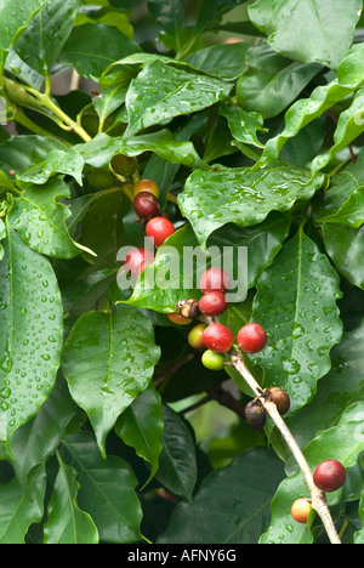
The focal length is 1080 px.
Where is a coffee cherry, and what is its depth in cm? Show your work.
Position in the image: (329, 476)
Edge pixels: (317, 487), (341, 464)
Apparent span = √((341 − 317)² + (487 − 464)²) = 33 px
True span ≈ 1.5 cm
Depth = focal length × true span ÷ apparent span = 1080 × 1.5 ÷ 33 = 49.1 cm
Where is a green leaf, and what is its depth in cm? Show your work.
Position in the image: (297, 319)
Edge pixels: (293, 412), (302, 229)
Apparent span = √((302 − 293)² + (412 − 229)²) = 183 px
True span ≈ 9.3 cm
Depth = focal length × true span ÷ apparent span = 1080 × 9.3 ÷ 183 = 54.9 cm
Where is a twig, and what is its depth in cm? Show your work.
Position in the image: (294, 449)
Edge pixels: (233, 350), (340, 541)
Apparent span = √((340 − 233)² + (541 − 350)²) = 219 px
True span ≈ 10.0 cm
Depth = focal length × true span ÷ apparent span = 1080 × 10.0 ÷ 219 = 49.3 cm
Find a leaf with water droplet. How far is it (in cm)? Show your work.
Position in the image: (109, 364)
Edge pixels: (101, 452), (123, 306)
Apparent span = √((123 − 101)² + (452 − 306)²) = 148 px
True span ≈ 7.7 cm
Depth = focal length × true span ÷ apparent span = 1080 × 7.7 ÷ 148 = 56.2 cm
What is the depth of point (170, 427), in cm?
68.9
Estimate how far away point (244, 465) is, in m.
0.67
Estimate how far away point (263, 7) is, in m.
0.61
